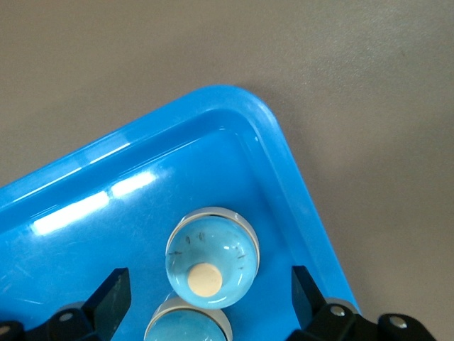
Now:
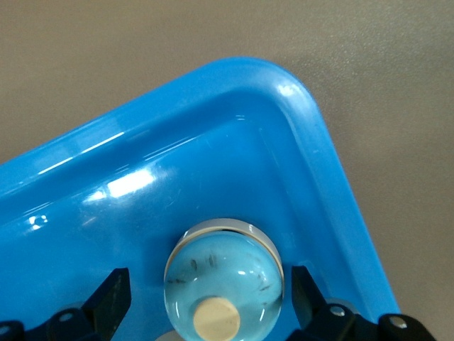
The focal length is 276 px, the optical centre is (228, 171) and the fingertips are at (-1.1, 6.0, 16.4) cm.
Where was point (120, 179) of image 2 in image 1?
[127, 179]
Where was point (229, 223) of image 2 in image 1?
[215, 210]
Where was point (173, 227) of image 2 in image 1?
[173, 214]
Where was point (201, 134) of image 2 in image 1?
[193, 141]
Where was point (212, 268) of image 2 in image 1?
[201, 242]
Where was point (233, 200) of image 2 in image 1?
[219, 192]
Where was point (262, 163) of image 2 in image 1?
[240, 163]
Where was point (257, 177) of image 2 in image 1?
[237, 174]
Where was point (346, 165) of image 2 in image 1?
[306, 163]
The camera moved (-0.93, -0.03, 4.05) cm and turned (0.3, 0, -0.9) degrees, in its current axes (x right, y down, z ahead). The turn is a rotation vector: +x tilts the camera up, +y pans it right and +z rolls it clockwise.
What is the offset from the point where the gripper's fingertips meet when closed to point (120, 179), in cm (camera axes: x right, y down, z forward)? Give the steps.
In image 1: (127, 179)
Lens distortion: small, but there's too little parallax to triangulate reliably
Estimated depth ~ 15.4 cm
Right of the camera = (x - centre x) * depth / focal length = (120 - 228) * 15.4 / 276 = -6.0 cm
Down from the camera = (y - centre y) * depth / focal length = (179 - 171) * 15.4 / 276 = 0.4 cm
From the fingertips = (right, down, depth) - fingertips = (-6.0, 0.4, 15.4) - (-1.1, 6.0, 16.4) = (-4.9, -5.6, -1.0) cm
Would closing now pinch that exact spot? no
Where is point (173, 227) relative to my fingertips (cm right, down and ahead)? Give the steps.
In image 1: (173, 214)
Lens distortion: small, but there's too little parallax to triangulate reliably
Estimated depth ~ 15.5 cm
Right of the camera = (x - centre x) * depth / focal length = (173 - 228) * 15.5 / 276 = -3.1 cm
Down from the camera = (y - centre y) * depth / focal length = (227 - 171) * 15.5 / 276 = 3.1 cm
From the fingertips = (right, down, depth) - fingertips = (-3.1, 3.1, 15.5) - (-1.1, 6.0, 16.4) = (-2.0, -2.9, -0.9) cm
Would closing now pinch that exact spot? no
